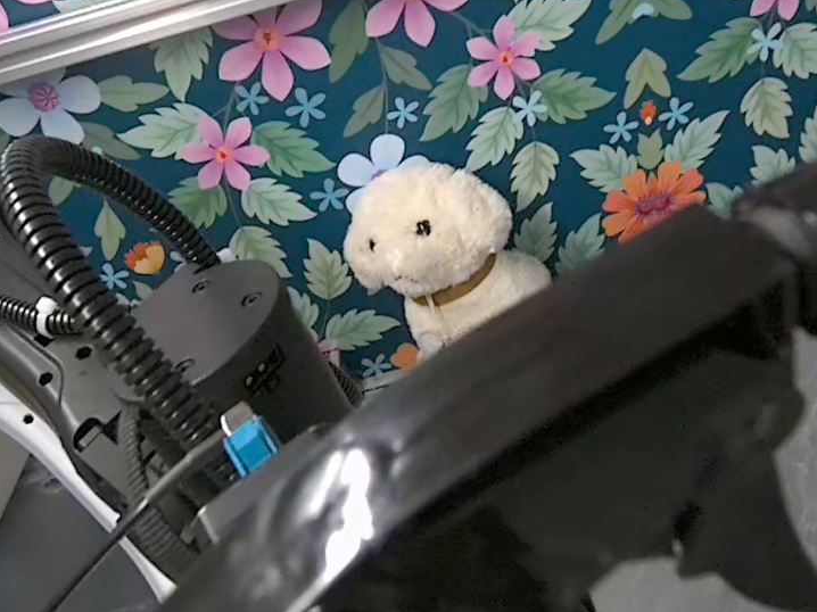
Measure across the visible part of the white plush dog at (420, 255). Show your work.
Actual size ~ 14.1 cm
Edge pixels: (367, 287), (507, 205)
Apparent size = sqrt((507 - 367)**2 + (287 - 205)**2) = 162 px
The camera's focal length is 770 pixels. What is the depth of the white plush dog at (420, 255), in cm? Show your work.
Depth = focal length * actual size / apparent size = 770 * 14.1 / 162 = 67.0 cm
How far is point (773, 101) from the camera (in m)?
0.71
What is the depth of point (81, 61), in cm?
58.4
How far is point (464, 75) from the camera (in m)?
0.66
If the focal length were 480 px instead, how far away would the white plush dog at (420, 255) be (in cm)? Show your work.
Depth = focal length * actual size / apparent size = 480 * 14.1 / 162 = 41.8 cm
